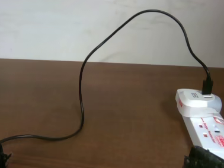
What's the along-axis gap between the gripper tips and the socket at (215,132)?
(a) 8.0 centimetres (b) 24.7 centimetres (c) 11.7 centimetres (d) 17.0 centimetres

(d)

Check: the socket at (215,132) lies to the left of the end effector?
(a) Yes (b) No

(b)

